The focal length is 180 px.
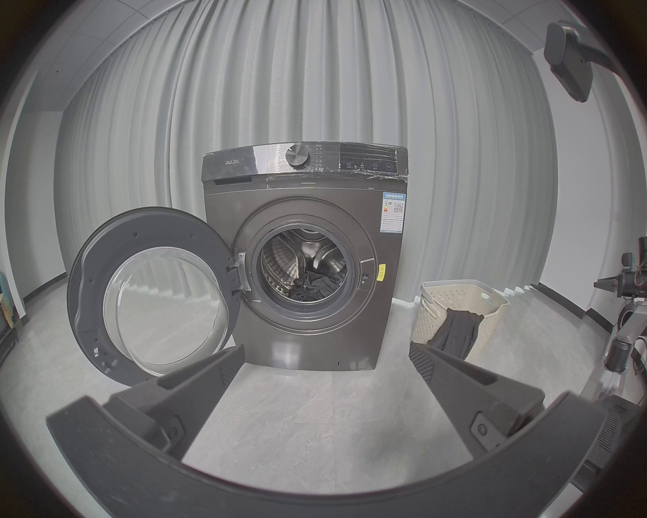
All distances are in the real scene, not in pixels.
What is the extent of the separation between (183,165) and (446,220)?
5.687 ft

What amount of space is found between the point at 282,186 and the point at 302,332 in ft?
1.602

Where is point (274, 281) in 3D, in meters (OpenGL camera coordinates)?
(-0.193, -0.095, -0.680)

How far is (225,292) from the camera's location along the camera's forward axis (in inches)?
18.27

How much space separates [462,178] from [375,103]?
73.4 cm

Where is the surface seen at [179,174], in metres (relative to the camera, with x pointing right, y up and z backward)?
(-0.923, 0.538, -0.856)

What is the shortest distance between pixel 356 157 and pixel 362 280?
35.5 centimetres

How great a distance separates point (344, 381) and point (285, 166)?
0.813 metres

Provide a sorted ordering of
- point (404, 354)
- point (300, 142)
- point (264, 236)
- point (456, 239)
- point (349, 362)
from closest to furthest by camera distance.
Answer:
point (300, 142) → point (264, 236) → point (349, 362) → point (404, 354) → point (456, 239)

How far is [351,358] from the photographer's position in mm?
642

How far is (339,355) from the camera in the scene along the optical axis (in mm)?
636

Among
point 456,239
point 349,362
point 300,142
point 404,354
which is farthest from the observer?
point 456,239

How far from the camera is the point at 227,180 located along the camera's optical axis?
0.436m

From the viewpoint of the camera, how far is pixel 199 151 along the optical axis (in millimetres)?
836

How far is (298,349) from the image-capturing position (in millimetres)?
631

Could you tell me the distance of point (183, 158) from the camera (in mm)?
829

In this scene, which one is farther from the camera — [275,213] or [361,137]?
[361,137]

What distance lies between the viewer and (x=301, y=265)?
818 mm

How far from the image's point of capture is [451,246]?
1.071 meters

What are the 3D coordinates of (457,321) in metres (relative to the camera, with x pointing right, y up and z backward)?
(0.462, -0.220, -0.490)

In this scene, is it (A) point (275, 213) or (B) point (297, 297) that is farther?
(B) point (297, 297)

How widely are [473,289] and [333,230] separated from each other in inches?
32.79

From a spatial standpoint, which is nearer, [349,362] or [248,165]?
[248,165]
